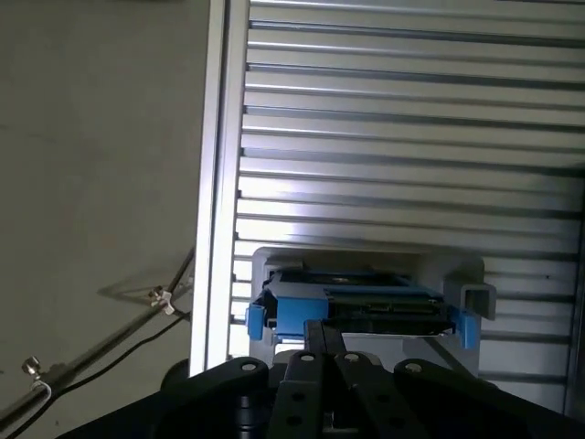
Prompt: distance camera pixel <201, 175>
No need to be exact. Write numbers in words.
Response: three hundred fifty-two millimetres

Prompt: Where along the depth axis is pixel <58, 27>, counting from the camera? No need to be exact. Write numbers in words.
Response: one thousand one hundred eighty-eight millimetres

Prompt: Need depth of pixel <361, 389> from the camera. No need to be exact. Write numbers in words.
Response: ninety-five millimetres

